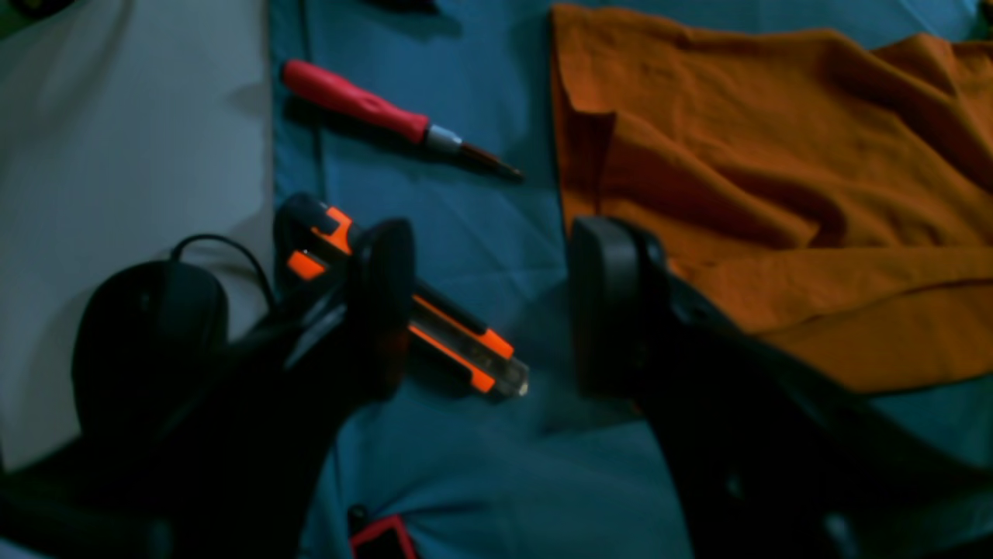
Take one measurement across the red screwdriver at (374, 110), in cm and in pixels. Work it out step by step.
True span: about 14.2 cm
Edge pixels: (283, 70), (523, 177)
Span in the image = sqrt((523 - 283)^2 + (177 - 70)^2) = 263 px
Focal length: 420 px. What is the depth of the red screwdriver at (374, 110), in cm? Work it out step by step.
Distance from the camera = focal length * true span / span in the image = 420 * 14.2 / 263 = 22.7 cm
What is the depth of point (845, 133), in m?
0.270
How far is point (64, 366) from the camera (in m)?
0.217
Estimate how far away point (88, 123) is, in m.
0.229
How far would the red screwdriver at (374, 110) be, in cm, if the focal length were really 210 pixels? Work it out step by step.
Distance from the camera = focal length * true span / span in the image = 210 * 14.2 / 263 = 11.3 cm
